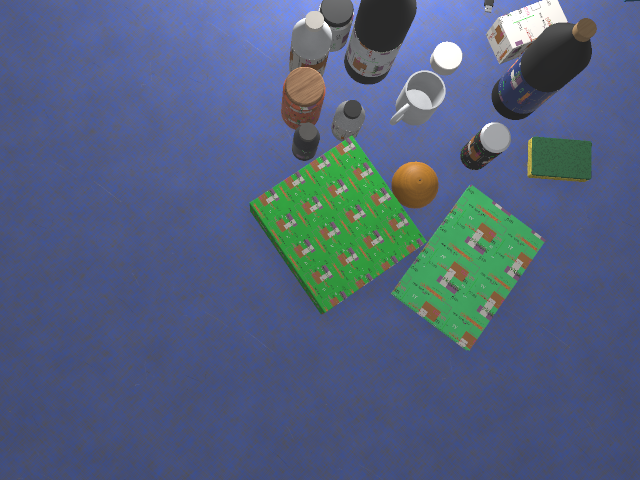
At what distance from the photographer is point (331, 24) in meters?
1.24

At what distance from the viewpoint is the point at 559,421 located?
1.29 meters

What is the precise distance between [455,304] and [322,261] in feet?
0.86

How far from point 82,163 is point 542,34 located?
2.651ft

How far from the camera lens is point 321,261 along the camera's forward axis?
121.4 cm

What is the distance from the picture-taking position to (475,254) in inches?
51.48

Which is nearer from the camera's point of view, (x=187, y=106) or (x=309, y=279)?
(x=309, y=279)

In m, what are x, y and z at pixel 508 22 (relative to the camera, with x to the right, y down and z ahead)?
(0.340, -0.392, 1.308)

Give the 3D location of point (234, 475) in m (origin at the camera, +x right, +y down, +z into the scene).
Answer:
(-0.146, 0.402, 1.238)

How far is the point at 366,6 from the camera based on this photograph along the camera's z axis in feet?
3.65

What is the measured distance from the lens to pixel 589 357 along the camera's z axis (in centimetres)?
131.4

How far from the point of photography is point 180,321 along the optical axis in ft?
4.15

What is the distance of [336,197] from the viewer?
123.1 centimetres

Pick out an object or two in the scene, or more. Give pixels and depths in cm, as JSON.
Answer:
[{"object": "bottle", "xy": [544, 68], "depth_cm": 114.1}]

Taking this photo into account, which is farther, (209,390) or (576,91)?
(576,91)

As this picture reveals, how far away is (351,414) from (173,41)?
74.7 centimetres

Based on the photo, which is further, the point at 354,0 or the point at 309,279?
the point at 354,0

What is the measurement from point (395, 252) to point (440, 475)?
40.0 centimetres
